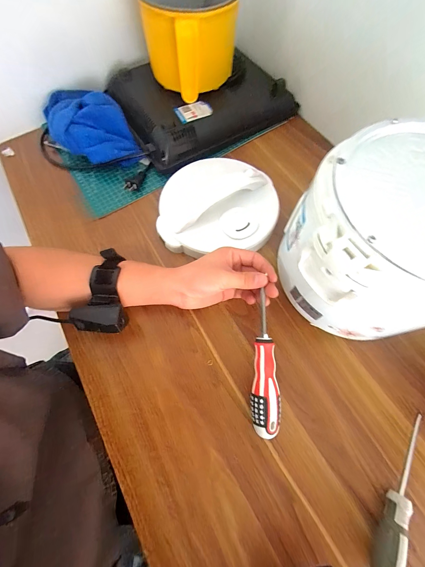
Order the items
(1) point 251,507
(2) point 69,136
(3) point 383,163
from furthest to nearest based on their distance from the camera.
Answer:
(2) point 69,136 > (1) point 251,507 > (3) point 383,163

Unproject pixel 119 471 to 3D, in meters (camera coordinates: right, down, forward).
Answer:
(-0.112, 0.225, 0.301)

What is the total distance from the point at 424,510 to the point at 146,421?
13.38 inches

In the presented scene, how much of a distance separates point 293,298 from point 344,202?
0.15 meters

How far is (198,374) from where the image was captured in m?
0.34

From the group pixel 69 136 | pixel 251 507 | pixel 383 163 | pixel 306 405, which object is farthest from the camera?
pixel 69 136

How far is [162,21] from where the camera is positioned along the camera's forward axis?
35.8cm

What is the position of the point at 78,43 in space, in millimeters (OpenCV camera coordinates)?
(-350, -626, 621)

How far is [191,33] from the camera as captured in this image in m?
0.34

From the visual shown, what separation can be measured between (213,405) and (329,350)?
0.586 feet

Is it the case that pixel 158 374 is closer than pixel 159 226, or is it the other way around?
pixel 158 374

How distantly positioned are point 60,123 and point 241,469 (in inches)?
24.65

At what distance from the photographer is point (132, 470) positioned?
0.30 metres

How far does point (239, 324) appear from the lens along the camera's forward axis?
1.196ft

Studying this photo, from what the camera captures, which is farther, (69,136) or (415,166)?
(69,136)

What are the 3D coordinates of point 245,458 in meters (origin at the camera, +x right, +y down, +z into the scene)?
(0.040, 0.210, 0.302)

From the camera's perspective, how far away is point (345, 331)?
0.31m

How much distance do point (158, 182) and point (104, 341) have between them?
29.9 cm

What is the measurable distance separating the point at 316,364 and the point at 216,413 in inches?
5.96

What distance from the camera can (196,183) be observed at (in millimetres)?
417

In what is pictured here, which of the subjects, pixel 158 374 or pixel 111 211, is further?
pixel 111 211

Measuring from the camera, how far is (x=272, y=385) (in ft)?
0.98

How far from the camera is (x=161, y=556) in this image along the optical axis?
0.898 feet
